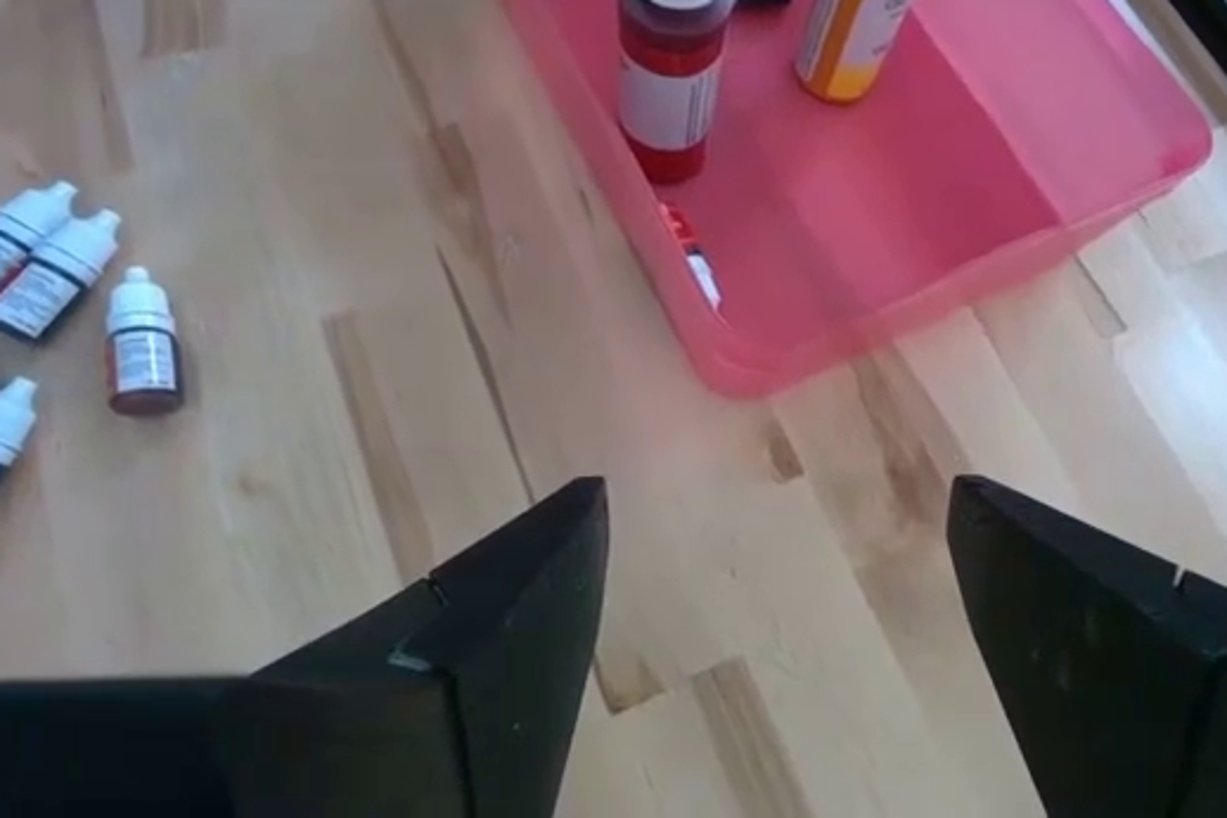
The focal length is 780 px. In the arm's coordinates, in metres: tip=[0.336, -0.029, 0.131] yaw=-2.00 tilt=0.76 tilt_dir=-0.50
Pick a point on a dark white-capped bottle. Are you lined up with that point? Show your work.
Dark white-capped bottle: at (29, 216)
Spot straight below the gripper: (725, 626)
Offset right in the image ≈ -0.225 m
Offset up in the image ≈ 0.119 m
Image right, in the arm's axes = (cos(yaw), sin(yaw)) = (cos(-2.00), sin(-2.00)) = (-0.416, -0.909)
Image up, in the arm's axes = (-sin(yaw), cos(yaw)) = (0.909, -0.416)
Move = offset right × image right + offset up × image up = -0.225 × (-0.416, -0.909) + 0.119 × (0.909, -0.416) = (0.202, 0.155) m
New position = tip + move = (0.336, -0.029) + (0.202, 0.155) = (0.538, 0.126) m
Length of the move = √(0.202² + 0.155²) = 0.255 m
Lined up (within 0.02 m)? 0.255 ≥ 0.02, so no
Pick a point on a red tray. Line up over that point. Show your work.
Red tray: at (887, 205)
Spot straight below the gripper: (725, 626)
Offset right in the image ≈ 0.064 m
Offset up in the image ≈ 0.160 m
Image right, in the arm's axes = (cos(yaw), sin(yaw)) = (cos(-2.00), sin(-2.00)) = (-0.416, -0.909)
Image up, in the arm's axes = (-sin(yaw), cos(yaw)) = (0.909, -0.416)
Move = offset right × image right + offset up × image up = 0.064 × (-0.416, -0.909) + 0.160 × (0.909, -0.416) = (0.119, -0.125) m
New position = tip + move = (0.336, -0.029) + (0.119, -0.125) = (0.455, -0.154) m
Length of the move = √(0.119² + (-0.125)²) = 0.173 m
Lined up before the move (within 0.02 m)? 0.173 ≥ 0.02, so no
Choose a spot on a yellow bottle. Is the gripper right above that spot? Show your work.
Yellow bottle: at (856, 36)
Spot straight below the gripper: (725, 626)
Offset right in the image ≈ 0.046 m
Offset up in the image ≈ 0.206 m
Image right, in the arm's axes = (cos(yaw), sin(yaw)) = (cos(-2.00), sin(-2.00)) = (-0.416, -0.909)
Image up, in the arm's axes = (-sin(yaw), cos(yaw)) = (0.909, -0.416)
Move = offset right × image right + offset up × image up = 0.046 × (-0.416, -0.909) + 0.206 × (0.909, -0.416) = (0.168, -0.128) m
New position = tip + move = (0.336, -0.029) + (0.168, -0.128) = (0.504, -0.157) m
Length of the move = √(0.168² + (-0.128)²) = 0.211 m
Lined up (within 0.02 m)? 0.211 ≥ 0.02, so no
